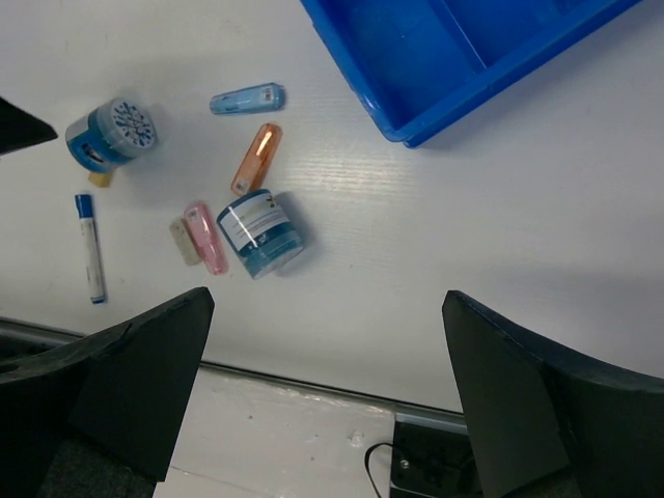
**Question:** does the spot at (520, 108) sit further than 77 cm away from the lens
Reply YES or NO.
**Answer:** NO.

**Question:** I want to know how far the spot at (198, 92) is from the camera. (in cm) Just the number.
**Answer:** 45.8

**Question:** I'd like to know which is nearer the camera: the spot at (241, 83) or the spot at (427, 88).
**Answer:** spot at (427, 88)

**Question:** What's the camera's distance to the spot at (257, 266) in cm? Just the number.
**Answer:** 39.0

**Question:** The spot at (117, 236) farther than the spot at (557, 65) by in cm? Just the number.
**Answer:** 16.6

